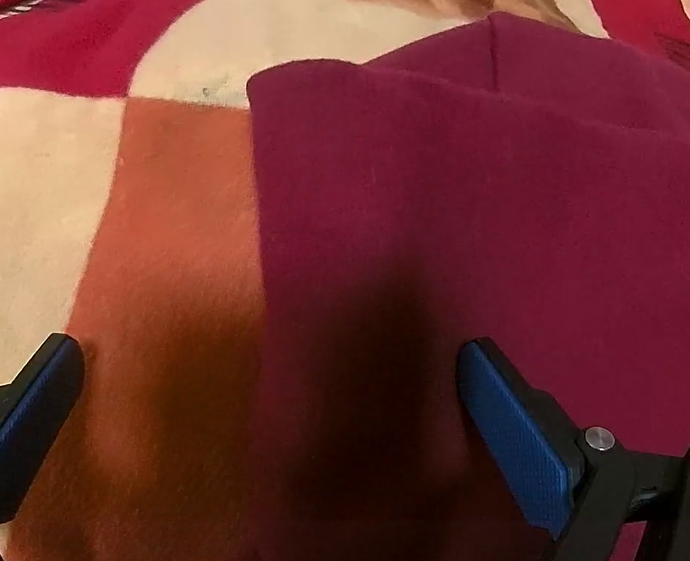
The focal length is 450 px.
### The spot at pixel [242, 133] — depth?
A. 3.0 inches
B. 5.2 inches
B

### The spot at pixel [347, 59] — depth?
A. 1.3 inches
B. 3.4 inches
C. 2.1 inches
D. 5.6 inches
D

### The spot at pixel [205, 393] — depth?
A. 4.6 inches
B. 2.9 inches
A

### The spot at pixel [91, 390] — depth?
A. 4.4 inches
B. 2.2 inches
A

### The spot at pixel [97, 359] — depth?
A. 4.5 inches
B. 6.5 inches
A

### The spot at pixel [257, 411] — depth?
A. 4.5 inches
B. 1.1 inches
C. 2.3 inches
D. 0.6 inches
A

